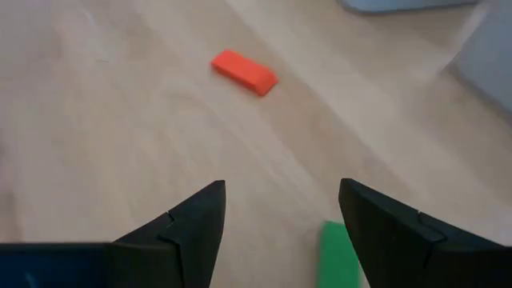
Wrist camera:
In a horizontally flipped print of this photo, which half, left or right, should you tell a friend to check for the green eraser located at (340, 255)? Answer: left
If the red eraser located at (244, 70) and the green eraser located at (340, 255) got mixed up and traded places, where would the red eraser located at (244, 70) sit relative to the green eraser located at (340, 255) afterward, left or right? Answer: right
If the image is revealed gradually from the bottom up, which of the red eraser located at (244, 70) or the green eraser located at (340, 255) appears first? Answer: the green eraser
